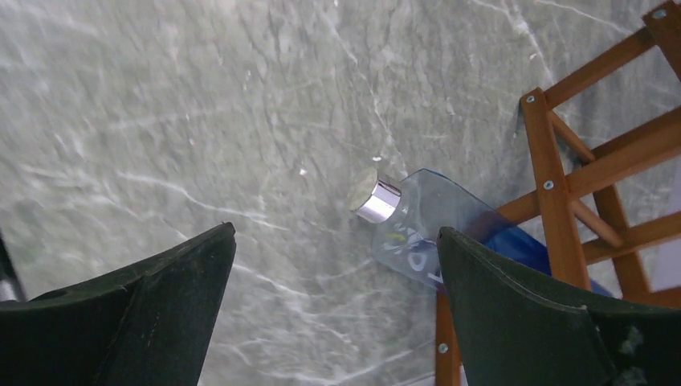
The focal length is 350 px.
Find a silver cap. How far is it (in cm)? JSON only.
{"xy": [374, 195], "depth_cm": 22.4}
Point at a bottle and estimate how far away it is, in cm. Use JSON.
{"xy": [414, 205], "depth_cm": 24.2}
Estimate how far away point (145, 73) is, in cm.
23.9
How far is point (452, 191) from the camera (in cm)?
25.9
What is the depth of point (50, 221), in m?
0.24
